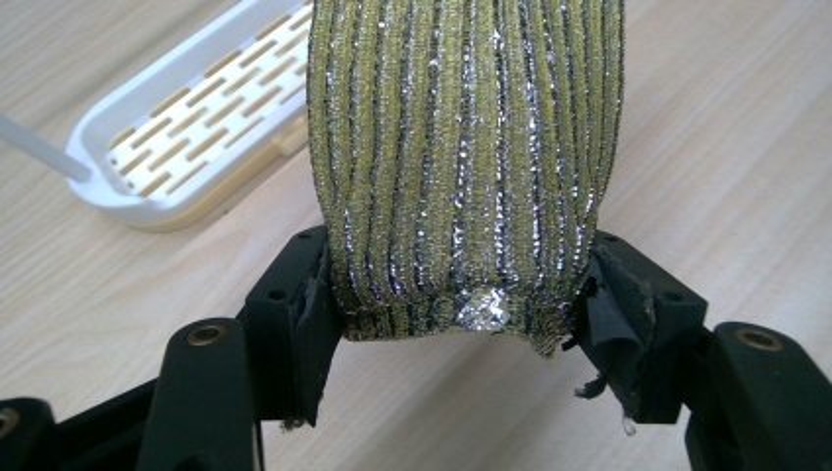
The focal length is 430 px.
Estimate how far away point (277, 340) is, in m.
0.070
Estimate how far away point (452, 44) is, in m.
0.072
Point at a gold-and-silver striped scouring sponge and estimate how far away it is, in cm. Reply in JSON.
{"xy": [466, 87], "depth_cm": 7.3}
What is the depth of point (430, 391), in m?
0.153
